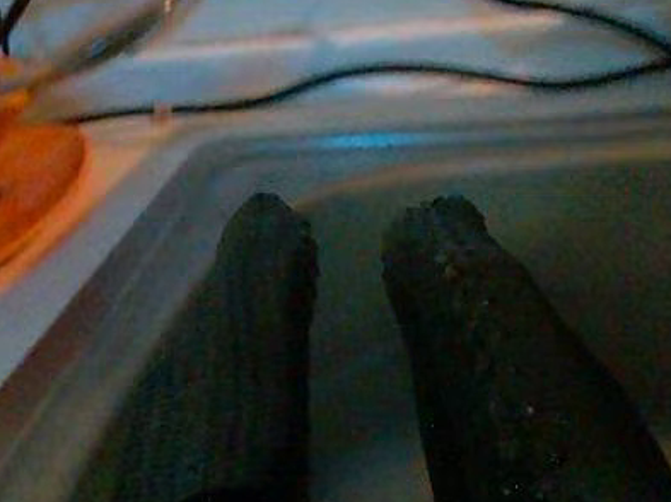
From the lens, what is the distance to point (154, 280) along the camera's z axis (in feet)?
0.77

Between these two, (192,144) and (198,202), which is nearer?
(198,202)

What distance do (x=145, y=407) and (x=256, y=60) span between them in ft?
1.11

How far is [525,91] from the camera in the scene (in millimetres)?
354

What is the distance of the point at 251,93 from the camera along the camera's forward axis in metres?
0.38

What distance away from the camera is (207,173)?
311mm

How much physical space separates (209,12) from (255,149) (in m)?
0.10

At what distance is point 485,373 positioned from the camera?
0.07 m

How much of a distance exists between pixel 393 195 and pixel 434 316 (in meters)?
0.22

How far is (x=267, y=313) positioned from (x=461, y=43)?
0.32 meters

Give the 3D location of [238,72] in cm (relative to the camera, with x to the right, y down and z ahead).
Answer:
(-5.6, -10.2, 38.1)

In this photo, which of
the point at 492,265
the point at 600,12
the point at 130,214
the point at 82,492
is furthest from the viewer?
the point at 600,12

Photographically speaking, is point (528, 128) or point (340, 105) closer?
point (528, 128)

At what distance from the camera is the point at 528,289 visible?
0.08 metres

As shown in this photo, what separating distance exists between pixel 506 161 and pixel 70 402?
204 mm

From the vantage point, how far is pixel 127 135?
36.6 centimetres

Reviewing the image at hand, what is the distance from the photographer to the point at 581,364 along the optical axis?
0.07 meters

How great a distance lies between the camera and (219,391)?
64 millimetres

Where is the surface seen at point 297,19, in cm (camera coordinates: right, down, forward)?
(-2.1, -13.0, 37.2)

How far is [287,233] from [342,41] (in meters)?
0.30

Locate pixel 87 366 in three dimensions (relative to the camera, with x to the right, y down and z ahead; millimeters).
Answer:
(-71, 33, 195)

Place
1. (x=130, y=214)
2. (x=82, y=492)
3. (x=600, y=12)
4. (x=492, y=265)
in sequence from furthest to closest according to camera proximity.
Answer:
(x=600, y=12), (x=130, y=214), (x=82, y=492), (x=492, y=265)

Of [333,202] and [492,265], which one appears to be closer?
[492,265]
